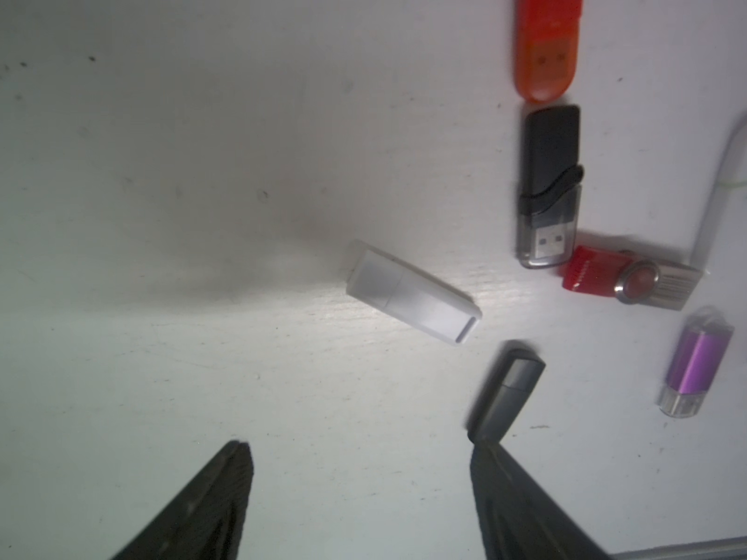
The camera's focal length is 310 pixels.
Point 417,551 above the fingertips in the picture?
no

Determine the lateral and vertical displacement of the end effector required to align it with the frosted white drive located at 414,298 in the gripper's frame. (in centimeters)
1.9 centimeters to the right, 2.4 centimeters up

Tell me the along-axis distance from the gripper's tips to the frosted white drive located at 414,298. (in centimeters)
4.6 centimeters

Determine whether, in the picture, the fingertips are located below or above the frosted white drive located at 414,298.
below

